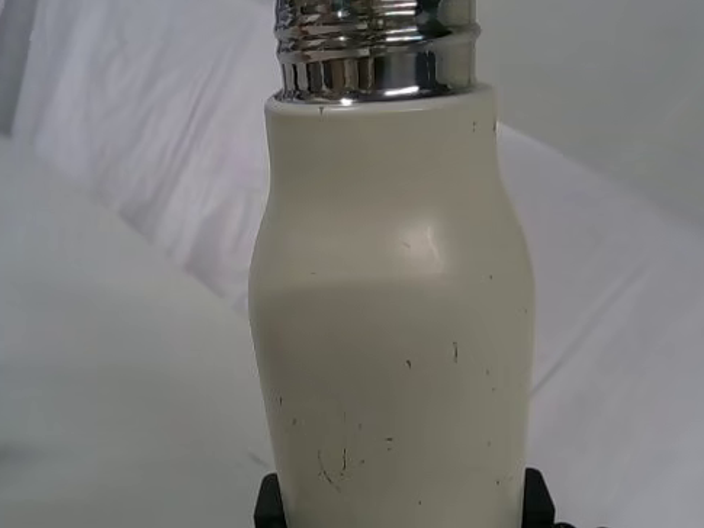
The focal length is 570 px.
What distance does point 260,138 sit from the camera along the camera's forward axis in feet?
2.287

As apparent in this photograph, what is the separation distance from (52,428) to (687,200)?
0.692m

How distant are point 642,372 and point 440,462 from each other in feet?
1.461

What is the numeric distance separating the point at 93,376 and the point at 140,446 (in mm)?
79

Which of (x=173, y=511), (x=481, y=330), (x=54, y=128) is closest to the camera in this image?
(x=481, y=330)

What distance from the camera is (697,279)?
47.8 centimetres

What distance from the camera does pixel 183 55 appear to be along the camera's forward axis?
0.754 meters

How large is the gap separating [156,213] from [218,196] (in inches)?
4.17

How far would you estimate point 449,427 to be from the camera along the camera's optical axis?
122 mm

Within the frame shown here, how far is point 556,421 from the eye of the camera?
1.734ft

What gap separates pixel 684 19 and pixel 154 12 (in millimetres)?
652

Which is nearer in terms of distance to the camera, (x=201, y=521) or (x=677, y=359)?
(x=201, y=521)

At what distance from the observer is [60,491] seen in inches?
12.61

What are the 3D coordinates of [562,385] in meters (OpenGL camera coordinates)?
(0.200, -0.115, -0.526)

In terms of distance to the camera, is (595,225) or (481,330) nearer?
(481,330)

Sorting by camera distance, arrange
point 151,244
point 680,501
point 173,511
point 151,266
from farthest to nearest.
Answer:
point 151,244, point 151,266, point 680,501, point 173,511

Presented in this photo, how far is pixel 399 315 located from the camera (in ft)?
0.367

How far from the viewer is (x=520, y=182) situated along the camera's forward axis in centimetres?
55.1

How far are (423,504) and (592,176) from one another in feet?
1.530

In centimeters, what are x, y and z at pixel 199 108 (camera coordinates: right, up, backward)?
(-19.0, 19.4, -74.1)

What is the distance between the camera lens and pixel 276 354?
12.7 centimetres

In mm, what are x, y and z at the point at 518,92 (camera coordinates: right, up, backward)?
(211, 216, -725)
